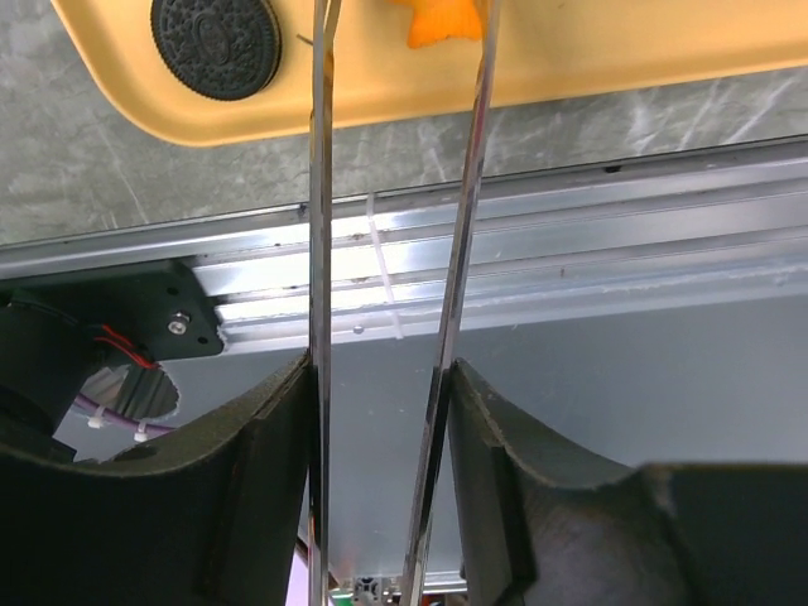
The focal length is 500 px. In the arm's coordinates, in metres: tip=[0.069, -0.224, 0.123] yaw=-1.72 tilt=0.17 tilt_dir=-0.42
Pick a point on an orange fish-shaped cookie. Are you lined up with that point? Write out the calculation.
Orange fish-shaped cookie: pixel (438, 19)
Going straight down, the gripper lands at: (382, 181)
Offset right in the picture ~ 0.023 m
Offset up in the picture ~ 0.071 m
Picture right, in the arm's axes = (cos(yaw), sin(yaw)) = (cos(-1.72), sin(-1.72)) = (-0.149, -0.989)
Picture up, in the arm's axes = (-sin(yaw), cos(yaw)) = (0.989, -0.149)
Move = offset right * picture right + offset up * picture up = 0.023 * (-0.149, -0.989) + 0.071 * (0.989, -0.149) = (0.067, -0.033) m
New position = tip + move = (0.069, -0.224) + (0.067, -0.033) = (0.136, -0.257) m
Length of the move = sqrt(0.067**2 + (-0.033)**2) = 0.075 m
Lined up (within 0.02 m)? 0.075 >= 0.02, so no
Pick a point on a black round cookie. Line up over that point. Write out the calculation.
Black round cookie: pixel (220, 44)
Going straight down, the gripper lands at: (382, 181)
Offset right in the picture ~ -0.058 m
Offset up in the picture ~ 0.064 m
Picture right, in the arm's axes = (cos(yaw), sin(yaw)) = (cos(-1.72), sin(-1.72)) = (-0.149, -0.989)
Picture up, in the arm's axes = (-sin(yaw), cos(yaw)) = (0.989, -0.149)
Move = offset right * picture right + offset up * picture up = -0.058 * (-0.149, -0.989) + 0.064 * (0.989, -0.149) = (0.072, 0.048) m
New position = tip + move = (0.069, -0.224) + (0.072, 0.048) = (0.141, -0.176) m
Length of the move = sqrt(0.072**2 + 0.048**2) = 0.087 m
Lined up to begin with (within 0.02 m)? 0.087 >= 0.02, so no
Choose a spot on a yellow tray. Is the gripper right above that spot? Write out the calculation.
Yellow tray: pixel (562, 47)
Going straight down, the gripper lands at: (382, 181)
Offset right in the picture ~ 0.073 m
Offset up in the picture ~ 0.060 m
Picture right, in the arm's axes = (cos(yaw), sin(yaw)) = (cos(-1.72), sin(-1.72)) = (-0.149, -0.989)
Picture up, in the arm's axes = (-sin(yaw), cos(yaw)) = (0.989, -0.149)
Move = offset right * picture right + offset up * picture up = 0.073 * (-0.149, -0.989) + 0.060 * (0.989, -0.149) = (0.048, -0.081) m
New position = tip + move = (0.069, -0.224) + (0.048, -0.081) = (0.117, -0.305) m
Length of the move = sqrt(0.048**2 + (-0.081)**2) = 0.094 m
Lined up (within 0.02 m)? 0.094 >= 0.02, so no
